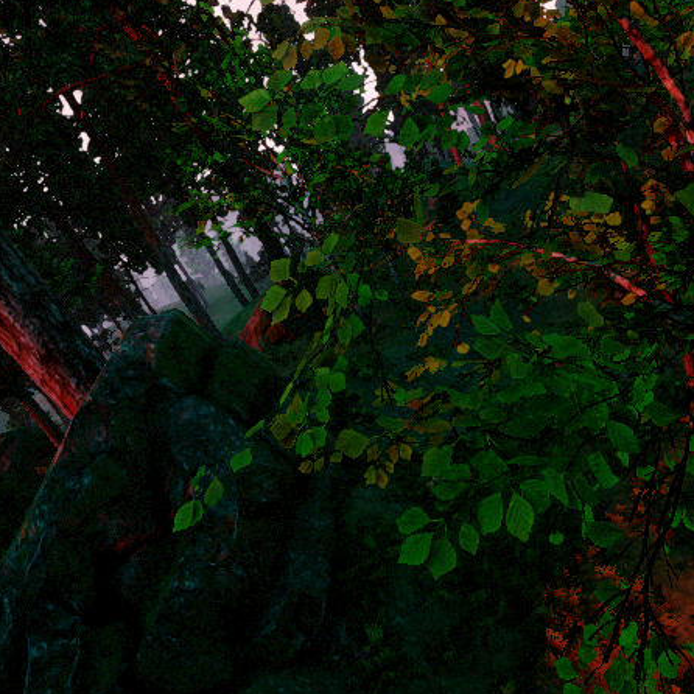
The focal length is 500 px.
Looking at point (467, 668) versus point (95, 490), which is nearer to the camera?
point (467, 668)

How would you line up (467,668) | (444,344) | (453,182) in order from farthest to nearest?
(444,344), (467,668), (453,182)

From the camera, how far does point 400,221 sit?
187cm

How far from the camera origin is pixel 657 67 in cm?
316

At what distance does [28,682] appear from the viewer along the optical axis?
6523 mm

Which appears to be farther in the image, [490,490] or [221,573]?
[490,490]

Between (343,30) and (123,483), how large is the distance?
7.13 m

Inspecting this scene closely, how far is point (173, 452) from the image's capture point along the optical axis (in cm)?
836

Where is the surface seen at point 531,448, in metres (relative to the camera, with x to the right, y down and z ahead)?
(3.73, 2.07, 9.63)

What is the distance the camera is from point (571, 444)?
2125 millimetres

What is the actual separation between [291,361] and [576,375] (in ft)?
67.4

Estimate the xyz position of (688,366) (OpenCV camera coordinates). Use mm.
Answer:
(6675, 392, 9084)

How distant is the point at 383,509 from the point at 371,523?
0.41m

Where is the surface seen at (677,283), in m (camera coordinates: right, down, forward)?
(3.21, -0.60, 4.55)

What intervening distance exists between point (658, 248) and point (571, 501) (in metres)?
4.45

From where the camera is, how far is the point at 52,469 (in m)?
8.06

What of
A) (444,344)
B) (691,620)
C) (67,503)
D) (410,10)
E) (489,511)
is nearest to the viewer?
(489,511)

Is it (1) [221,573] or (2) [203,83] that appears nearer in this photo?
(1) [221,573]

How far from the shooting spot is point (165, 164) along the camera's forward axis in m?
45.1

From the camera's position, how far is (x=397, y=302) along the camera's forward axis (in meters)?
24.7

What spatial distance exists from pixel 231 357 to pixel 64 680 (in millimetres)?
5855

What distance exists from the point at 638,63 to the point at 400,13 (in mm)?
2407

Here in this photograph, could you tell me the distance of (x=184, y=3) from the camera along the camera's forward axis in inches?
1553
